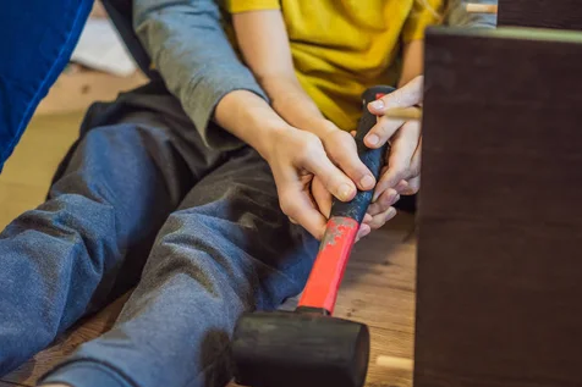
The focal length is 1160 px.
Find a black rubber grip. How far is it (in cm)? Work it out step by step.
Location: (367, 159)
Endpoints: (352, 217), (378, 86)
Apparent size = √((378 - 352)² + (217 - 86)²) = 134 px
Real size ≈ 12.9 cm
Depth = focal length · real size / apparent size = 1160 · 12.9 / 134 = 111.7 cm
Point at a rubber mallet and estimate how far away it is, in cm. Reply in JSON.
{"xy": [313, 326], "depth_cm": 97.4}
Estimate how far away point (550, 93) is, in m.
0.871
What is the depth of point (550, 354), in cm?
95.1
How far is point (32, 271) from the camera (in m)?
1.093
